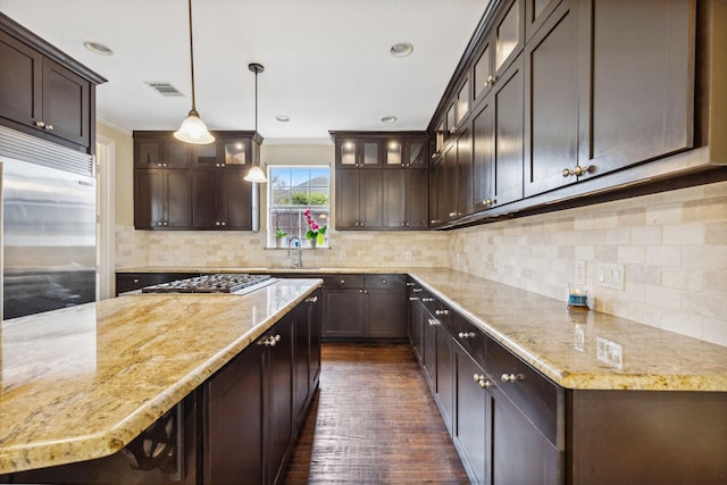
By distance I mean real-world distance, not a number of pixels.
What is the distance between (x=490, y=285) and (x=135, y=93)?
12.2ft

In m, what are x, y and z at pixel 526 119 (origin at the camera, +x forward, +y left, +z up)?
(1.61, -0.78, 0.58)

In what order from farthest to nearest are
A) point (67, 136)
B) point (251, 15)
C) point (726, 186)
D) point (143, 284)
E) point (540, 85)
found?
point (143, 284)
point (67, 136)
point (251, 15)
point (540, 85)
point (726, 186)

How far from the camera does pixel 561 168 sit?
1.32 metres

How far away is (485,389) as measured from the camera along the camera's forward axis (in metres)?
1.39

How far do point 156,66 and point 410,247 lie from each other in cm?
338

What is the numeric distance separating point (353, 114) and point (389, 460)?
3.30 m

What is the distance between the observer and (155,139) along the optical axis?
4371 mm

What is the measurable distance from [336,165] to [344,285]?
61.5 inches

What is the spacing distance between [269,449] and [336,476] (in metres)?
0.56

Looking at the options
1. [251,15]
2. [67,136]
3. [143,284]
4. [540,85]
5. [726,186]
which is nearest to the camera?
[726,186]

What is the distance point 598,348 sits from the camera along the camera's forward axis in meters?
1.04

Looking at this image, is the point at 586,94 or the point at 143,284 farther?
the point at 143,284

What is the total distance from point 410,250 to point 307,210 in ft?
5.13

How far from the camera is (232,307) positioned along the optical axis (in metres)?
1.64

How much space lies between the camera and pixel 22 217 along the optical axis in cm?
216

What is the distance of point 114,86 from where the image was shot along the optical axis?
3.16 meters

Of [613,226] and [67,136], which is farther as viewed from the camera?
[67,136]

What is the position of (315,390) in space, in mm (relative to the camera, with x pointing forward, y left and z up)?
(2734, 391, -1198)

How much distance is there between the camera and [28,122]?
7.54ft

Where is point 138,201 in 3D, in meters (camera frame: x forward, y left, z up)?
(4.38, 2.93, 0.53)

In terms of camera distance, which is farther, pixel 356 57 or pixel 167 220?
pixel 167 220

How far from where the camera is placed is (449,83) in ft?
9.94
